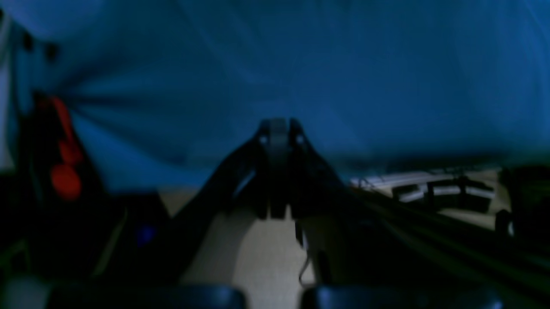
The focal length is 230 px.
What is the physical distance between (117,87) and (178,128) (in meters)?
0.06

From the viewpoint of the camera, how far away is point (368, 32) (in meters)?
0.20

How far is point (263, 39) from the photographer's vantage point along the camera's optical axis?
197 mm

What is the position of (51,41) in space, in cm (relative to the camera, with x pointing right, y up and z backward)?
(-19.5, 9.8, -19.5)

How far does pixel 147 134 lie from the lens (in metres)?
0.20

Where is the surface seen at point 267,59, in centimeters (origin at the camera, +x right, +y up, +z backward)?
(-1.0, 8.3, -19.8)

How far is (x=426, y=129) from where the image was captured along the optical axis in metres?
0.20

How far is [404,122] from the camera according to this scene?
0.20m

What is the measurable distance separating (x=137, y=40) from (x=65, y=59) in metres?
0.06

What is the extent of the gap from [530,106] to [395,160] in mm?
129

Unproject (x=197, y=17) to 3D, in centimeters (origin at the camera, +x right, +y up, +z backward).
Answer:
(-7.0, 11.8, -19.6)

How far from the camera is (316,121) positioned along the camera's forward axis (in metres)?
0.20

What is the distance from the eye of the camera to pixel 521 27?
0.656 feet

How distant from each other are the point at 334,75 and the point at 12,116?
10.66 inches

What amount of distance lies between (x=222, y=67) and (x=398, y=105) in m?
0.15

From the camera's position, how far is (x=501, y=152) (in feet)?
0.66

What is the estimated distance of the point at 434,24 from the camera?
0.20 meters

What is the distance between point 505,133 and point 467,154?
3.9 cm
